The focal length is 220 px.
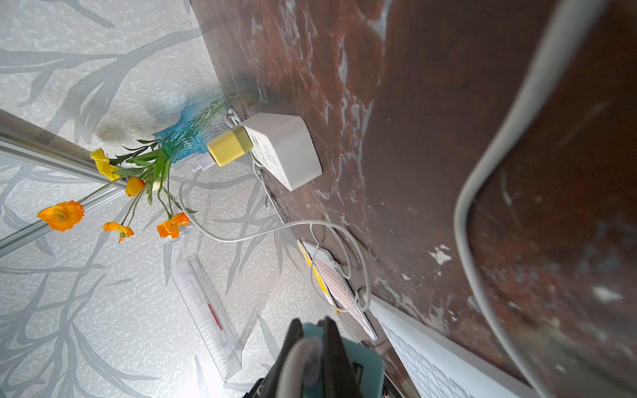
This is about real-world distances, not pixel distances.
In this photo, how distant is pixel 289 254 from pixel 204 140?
46.2 centimetres

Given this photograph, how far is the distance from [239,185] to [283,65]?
71.2cm

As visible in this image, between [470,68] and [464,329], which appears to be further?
[464,329]

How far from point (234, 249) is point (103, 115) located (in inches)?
19.36

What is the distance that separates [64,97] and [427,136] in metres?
0.616

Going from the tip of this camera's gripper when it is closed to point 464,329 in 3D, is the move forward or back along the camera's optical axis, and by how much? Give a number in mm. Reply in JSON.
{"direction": "forward", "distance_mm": 22}

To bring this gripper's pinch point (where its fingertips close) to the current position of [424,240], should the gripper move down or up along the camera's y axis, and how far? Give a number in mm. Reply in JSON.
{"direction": "up", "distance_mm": 32}

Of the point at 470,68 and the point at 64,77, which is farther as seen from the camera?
the point at 64,77

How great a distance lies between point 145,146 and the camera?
2.019ft

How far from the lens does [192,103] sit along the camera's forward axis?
606mm

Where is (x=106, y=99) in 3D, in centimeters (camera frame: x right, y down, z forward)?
(-42.0, -19.3, 46.0)

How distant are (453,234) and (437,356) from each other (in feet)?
0.380

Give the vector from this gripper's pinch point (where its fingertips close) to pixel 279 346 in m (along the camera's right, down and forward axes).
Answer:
(-0.113, 0.438, 0.709)

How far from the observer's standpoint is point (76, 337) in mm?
689

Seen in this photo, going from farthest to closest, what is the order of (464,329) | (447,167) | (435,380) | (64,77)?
1. (64,77)
2. (435,380)
3. (464,329)
4. (447,167)

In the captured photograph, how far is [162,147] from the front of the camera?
55.9cm

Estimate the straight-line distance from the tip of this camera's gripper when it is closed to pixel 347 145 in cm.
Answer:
9.0

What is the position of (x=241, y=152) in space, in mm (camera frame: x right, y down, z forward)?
(-81, -52, 260)

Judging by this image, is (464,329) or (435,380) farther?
(435,380)

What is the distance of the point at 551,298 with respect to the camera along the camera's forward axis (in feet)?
0.217

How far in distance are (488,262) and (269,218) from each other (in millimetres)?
783

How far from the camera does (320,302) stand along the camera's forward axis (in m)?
0.844

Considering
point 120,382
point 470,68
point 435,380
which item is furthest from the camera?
point 120,382

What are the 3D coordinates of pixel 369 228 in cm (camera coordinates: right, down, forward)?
(4.2, 1.9, 16.3)

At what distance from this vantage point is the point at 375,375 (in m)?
0.092

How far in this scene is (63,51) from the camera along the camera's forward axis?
349 mm

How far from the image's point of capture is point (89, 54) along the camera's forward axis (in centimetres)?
37.3
